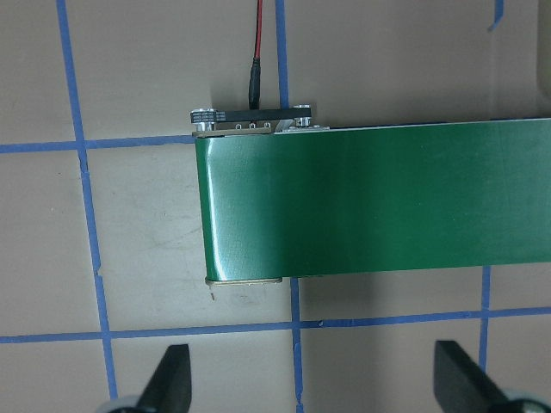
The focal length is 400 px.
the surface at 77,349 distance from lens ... 51 centimetres.
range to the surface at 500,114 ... 46 centimetres.
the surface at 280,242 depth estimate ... 41 centimetres.
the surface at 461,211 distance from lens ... 41 centimetres.
